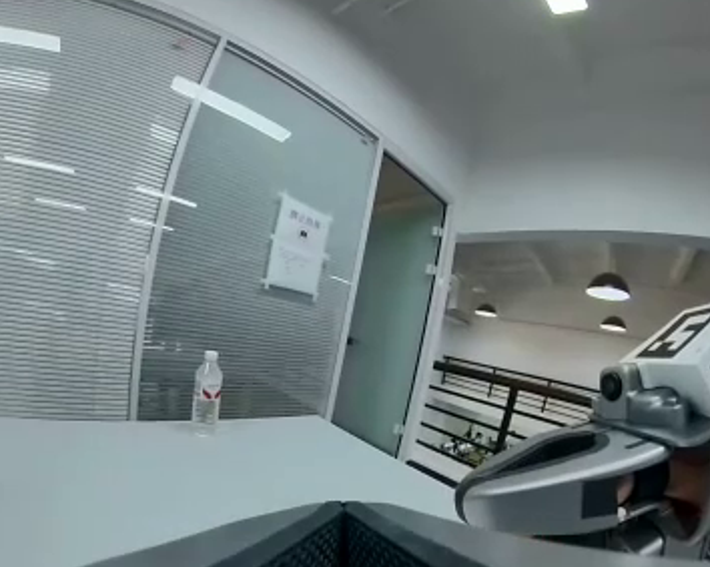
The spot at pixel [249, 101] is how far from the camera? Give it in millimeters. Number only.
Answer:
1237
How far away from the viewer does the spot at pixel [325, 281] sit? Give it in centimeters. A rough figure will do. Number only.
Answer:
150
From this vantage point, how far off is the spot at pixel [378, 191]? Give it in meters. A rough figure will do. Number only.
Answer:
2.12
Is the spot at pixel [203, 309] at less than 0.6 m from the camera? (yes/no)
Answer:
No
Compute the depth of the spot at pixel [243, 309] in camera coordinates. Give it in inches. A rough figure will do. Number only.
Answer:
48
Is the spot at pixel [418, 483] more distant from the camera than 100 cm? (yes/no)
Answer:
No
